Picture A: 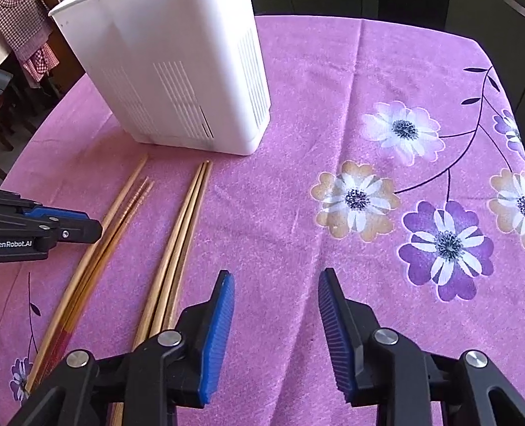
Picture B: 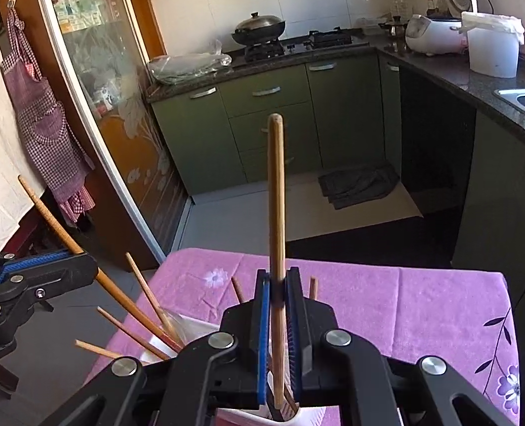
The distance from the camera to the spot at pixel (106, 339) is 51.8 in.
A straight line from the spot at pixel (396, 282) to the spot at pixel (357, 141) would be 58.4 in long.
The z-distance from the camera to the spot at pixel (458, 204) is 37.5 in.
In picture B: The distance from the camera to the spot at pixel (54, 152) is 41.5 in.
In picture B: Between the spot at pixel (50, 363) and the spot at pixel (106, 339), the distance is 16.7 in.
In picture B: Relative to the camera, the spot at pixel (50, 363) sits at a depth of 48.4 in.
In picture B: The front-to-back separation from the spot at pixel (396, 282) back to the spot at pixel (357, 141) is 52.6 in.
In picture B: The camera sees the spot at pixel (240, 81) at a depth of 59.5 in.
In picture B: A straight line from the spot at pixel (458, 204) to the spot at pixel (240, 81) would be 47.2 in long.
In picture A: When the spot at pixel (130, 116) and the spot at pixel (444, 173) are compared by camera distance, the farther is the spot at pixel (130, 116).
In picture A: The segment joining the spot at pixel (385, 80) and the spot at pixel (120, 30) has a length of 9.5 in.
